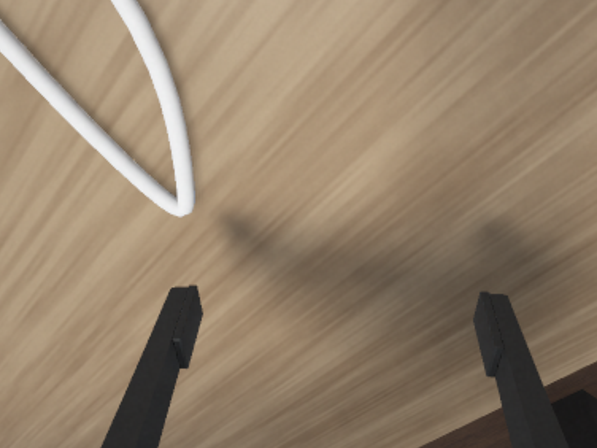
At what distance from the camera does the surface at (446, 221) appear?
17.7 cm.

please estimate depth for the surface at (421, 409)
25.2 cm.

Going by depth from the camera, is the surface at (213, 345) the nearer one relative to the surface at (81, 77)? (yes/no)
No.

Length of the straight line joining the surface at (443, 54) and the surface at (446, 221)?
5.8 cm.

Along the viewing direction, how far away is the surface at (64, 288)?
21.0 cm.

How far from the camera would you say the surface at (46, 5) is?
13.9 cm.

What's the distance from my viewpoint to the surface at (443, 54)?
14.0 cm.

